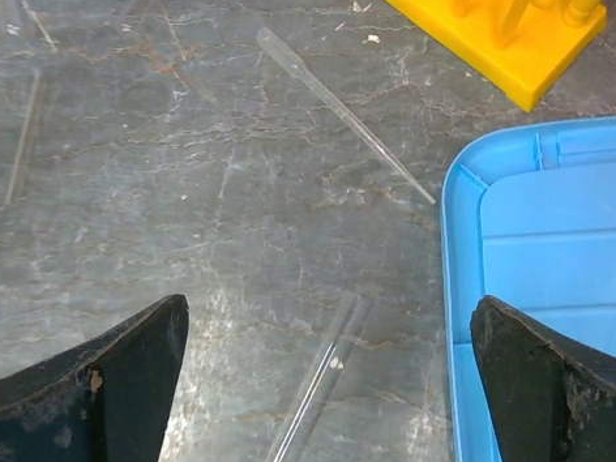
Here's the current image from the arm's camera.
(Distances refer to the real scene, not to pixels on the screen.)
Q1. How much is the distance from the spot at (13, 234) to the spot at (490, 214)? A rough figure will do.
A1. ~29 centimetres

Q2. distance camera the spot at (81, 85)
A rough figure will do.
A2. ~34 centimetres

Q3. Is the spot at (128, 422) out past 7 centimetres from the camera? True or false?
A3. true

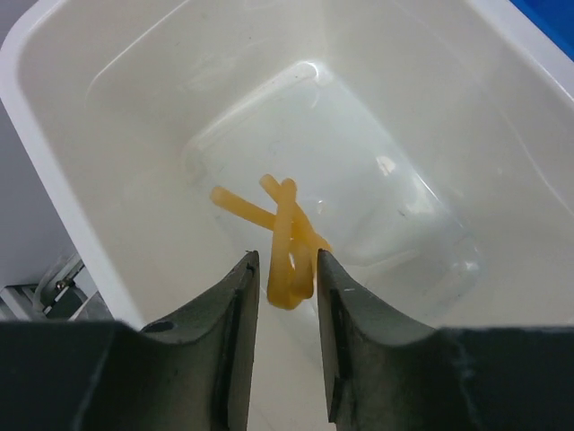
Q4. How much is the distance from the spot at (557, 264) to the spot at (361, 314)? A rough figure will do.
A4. ~19 centimetres

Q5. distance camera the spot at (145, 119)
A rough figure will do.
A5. ~30 centimetres

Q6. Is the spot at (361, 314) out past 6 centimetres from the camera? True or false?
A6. true

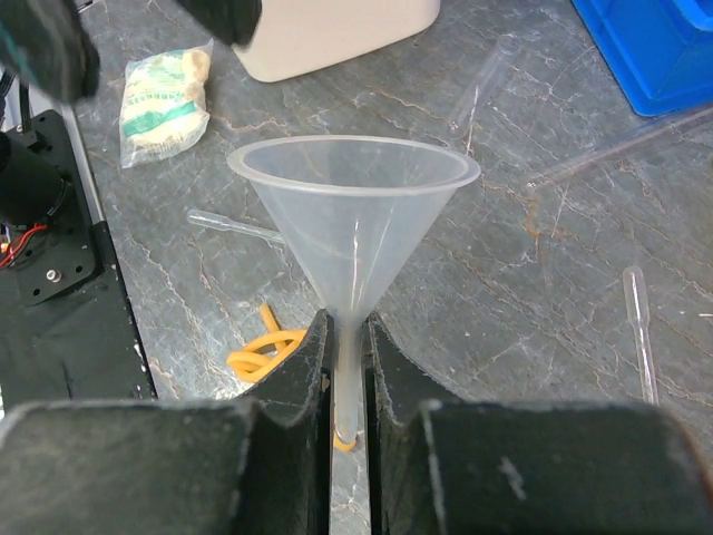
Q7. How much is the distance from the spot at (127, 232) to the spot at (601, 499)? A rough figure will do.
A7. ~41 centimetres

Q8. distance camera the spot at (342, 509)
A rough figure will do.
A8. ~27 centimetres

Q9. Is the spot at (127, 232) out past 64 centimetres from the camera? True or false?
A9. false

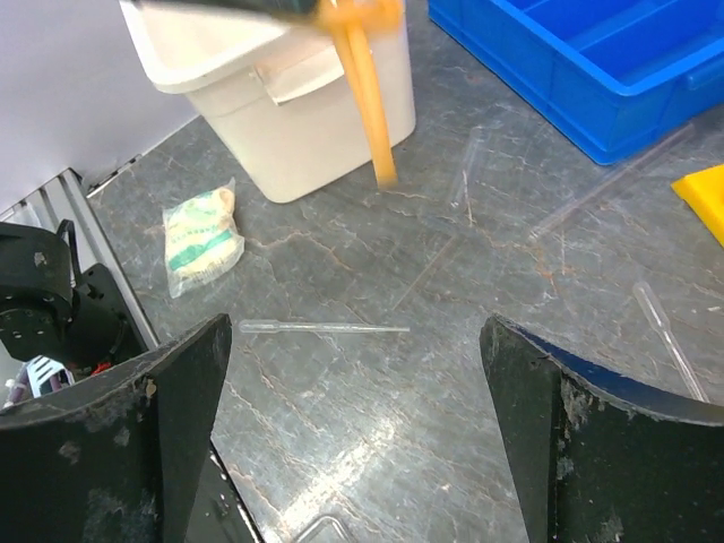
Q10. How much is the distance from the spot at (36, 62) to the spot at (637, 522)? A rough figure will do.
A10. ~69 centimetres

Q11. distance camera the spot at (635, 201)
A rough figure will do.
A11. ~37 centimetres

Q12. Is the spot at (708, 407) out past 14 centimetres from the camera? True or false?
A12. false

